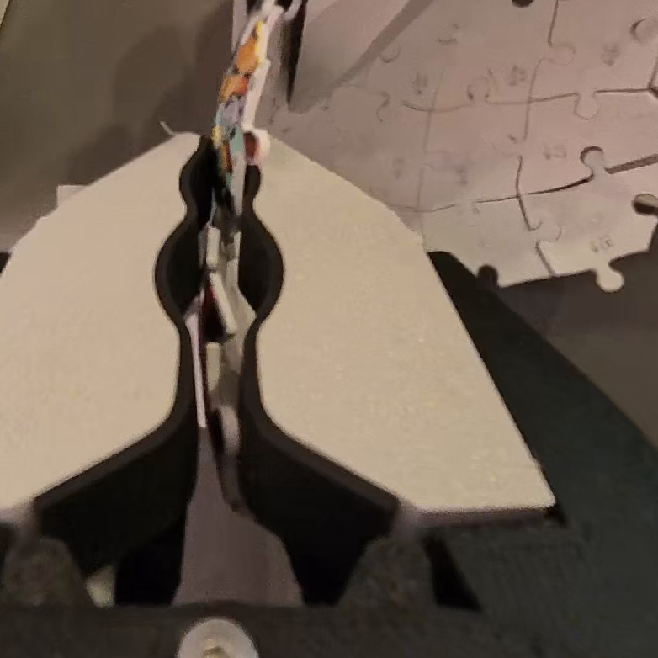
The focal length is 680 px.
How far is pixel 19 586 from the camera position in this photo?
0.193ft

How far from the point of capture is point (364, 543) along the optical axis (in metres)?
0.073

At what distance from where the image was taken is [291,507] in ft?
0.250

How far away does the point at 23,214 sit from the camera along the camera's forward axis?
195mm

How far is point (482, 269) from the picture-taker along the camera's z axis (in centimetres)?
21.3

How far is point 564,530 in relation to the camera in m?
0.070

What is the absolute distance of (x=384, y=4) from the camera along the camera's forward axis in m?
0.123

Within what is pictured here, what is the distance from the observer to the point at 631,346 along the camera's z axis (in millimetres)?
220
